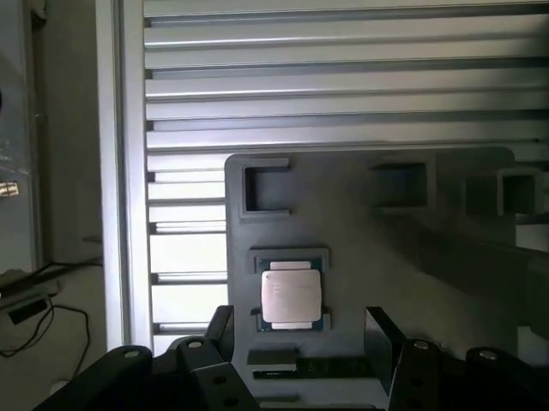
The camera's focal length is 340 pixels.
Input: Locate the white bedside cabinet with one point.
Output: No white bedside cabinet in view, so I can't say.
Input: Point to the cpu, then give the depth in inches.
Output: [292, 296], 9.3 inches
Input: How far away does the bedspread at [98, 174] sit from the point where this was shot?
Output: I can't spot any bedspread.
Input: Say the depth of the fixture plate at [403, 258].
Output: About 9.8 inches
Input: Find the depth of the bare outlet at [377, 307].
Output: No bare outlet in view, so I can't say.
